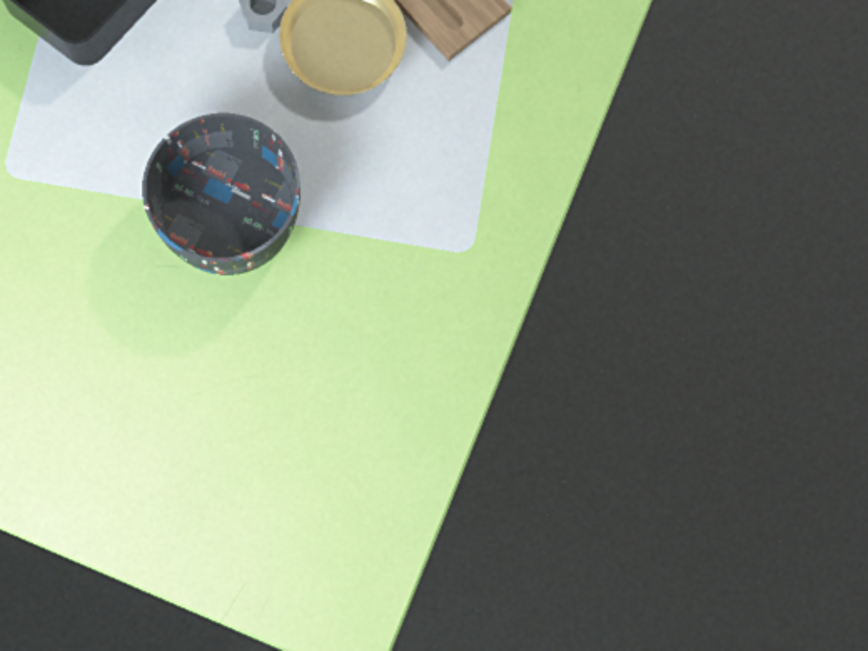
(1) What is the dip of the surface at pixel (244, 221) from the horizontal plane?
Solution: ~0°
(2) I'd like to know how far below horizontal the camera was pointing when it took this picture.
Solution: ~76°
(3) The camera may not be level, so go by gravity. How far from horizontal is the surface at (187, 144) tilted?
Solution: ~84°
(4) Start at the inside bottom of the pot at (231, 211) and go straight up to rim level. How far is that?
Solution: ~5.1 cm
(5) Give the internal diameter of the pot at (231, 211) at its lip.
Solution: ~10.4 cm
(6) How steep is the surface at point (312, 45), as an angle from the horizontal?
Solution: ~0°
